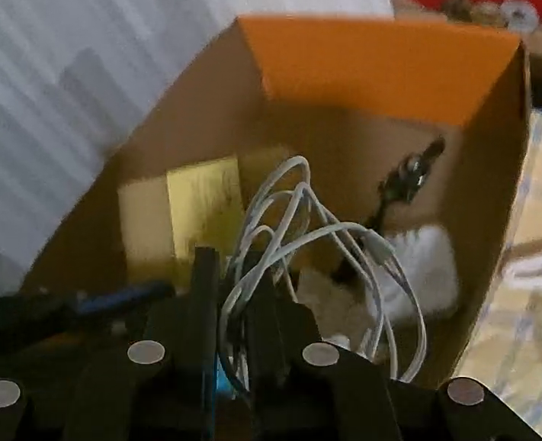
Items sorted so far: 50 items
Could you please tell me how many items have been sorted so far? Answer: So far, 50 items have been sorted.
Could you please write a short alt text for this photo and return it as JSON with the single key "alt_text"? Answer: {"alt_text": "Black gripper fingers holding a looped pale cable over an open box of assorted items"}
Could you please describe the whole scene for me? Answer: A black gripper reaches into an open box with brown inner walls and an orange section along the far side, with a tangle of pale cord between its fingers. Inside the box there are also a yellow item, a black item and a whitish item. Pale grey fabric is visible at the upper left, and a light patterned surface lies to the right.
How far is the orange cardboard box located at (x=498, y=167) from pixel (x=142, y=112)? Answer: approx. 36.6cm
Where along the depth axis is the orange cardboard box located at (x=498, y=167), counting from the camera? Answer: approx. 30.2cm
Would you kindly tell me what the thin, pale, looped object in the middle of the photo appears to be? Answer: It appears to be a bundled pale cable or cord.
